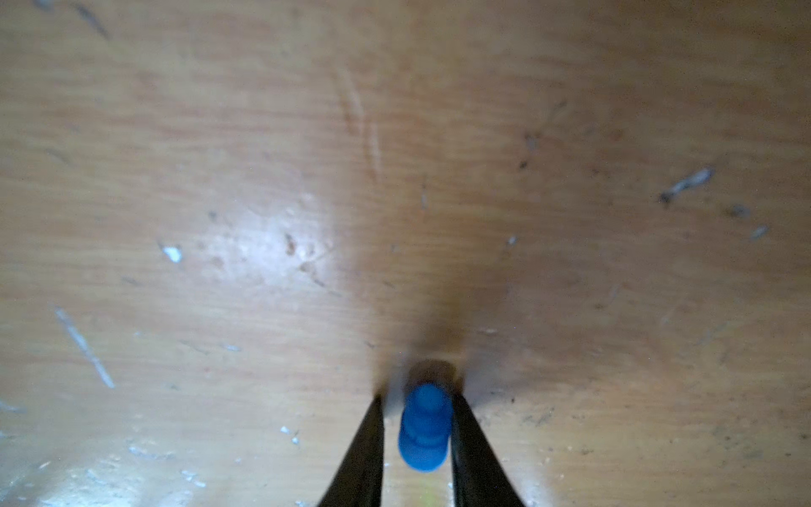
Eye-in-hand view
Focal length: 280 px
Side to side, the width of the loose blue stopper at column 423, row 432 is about 1.4 cm.
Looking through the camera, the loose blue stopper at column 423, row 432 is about 7.5 cm away.
